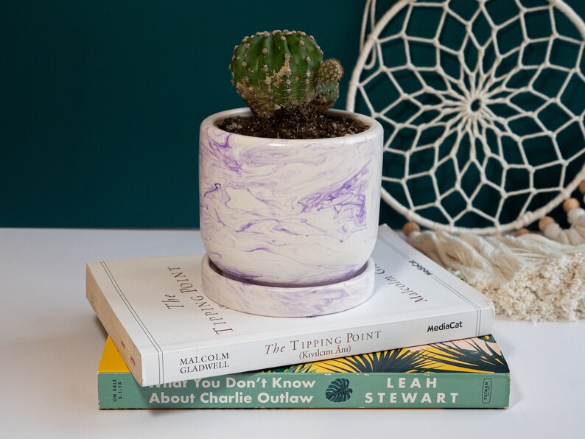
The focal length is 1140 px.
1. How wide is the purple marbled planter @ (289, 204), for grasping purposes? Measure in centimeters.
~9.9 centimeters
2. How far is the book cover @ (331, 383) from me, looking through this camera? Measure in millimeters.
~625 millimeters
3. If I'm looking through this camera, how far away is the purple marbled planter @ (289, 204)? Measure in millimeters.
~623 millimeters
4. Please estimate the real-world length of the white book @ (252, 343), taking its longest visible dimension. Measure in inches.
~8.7 inches
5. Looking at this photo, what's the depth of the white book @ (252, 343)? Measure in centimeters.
~61.8 centimeters
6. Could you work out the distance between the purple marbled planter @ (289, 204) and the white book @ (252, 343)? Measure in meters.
~0.078 meters
